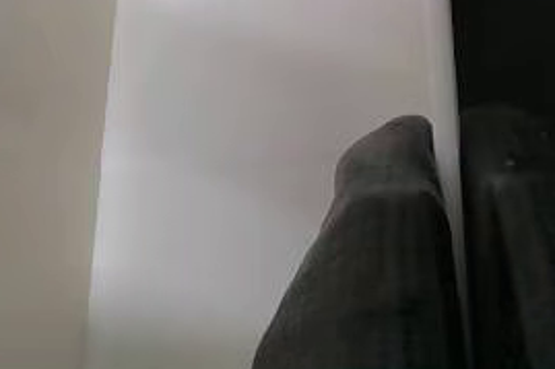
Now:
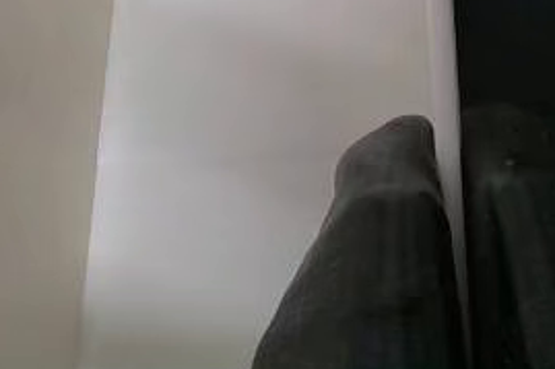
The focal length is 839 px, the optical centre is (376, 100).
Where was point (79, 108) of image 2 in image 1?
[81, 113]
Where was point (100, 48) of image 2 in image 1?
[101, 54]
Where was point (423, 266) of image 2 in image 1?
on the gripper
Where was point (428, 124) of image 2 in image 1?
on the gripper
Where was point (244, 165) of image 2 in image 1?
[246, 169]
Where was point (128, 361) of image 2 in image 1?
[133, 366]
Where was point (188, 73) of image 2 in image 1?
[190, 77]
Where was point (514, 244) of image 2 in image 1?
on the gripper
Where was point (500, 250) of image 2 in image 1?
on the gripper
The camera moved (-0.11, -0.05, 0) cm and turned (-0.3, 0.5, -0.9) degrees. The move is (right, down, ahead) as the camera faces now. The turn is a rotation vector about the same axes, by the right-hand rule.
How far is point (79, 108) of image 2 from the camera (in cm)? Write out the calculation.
In image 1: (81, 113)
Lens distortion: small
Without the rotation = (81, 113) rotated by (0.3, -0.5, 0.9) degrees = (73, 104)
Disparity in x = 73 - 79 = -6 px, too small to triangulate
Depth by eye: about 14.3 cm
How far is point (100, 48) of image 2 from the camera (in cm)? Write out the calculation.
In image 1: (101, 54)
Lens distortion: small
Without the rotation = (101, 54) rotated by (0.3, -0.5, 0.9) degrees = (94, 45)
Disparity in x = 94 - 100 = -6 px, too small to triangulate
Depth by eye: about 15.3 cm
